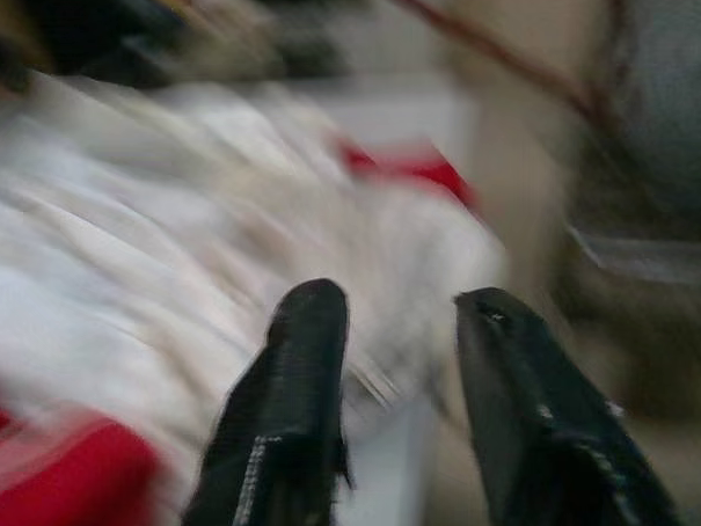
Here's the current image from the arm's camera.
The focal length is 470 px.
How far from the spot at (480, 445) is the spot at (14, 211), in centimeters? Round it.
approx 32cm
Tell me how far into the scene the spot at (629, 380) sits, measured from the camera. Use centimeters. Round it.
Approximately 84cm.
How far is the spot at (87, 262) from me, looking through this camera, in centimeters? Round it.
Around 27cm.
Is the camera more than 200cm away from the spot at (678, 359)?
no
Is it the case that the spot at (480, 445) lies farther from the camera than the spot at (14, 211)?
no
How far away does the spot at (116, 192) sit from the point where this was shot, in centimeters? Round it.
It's 32cm away.
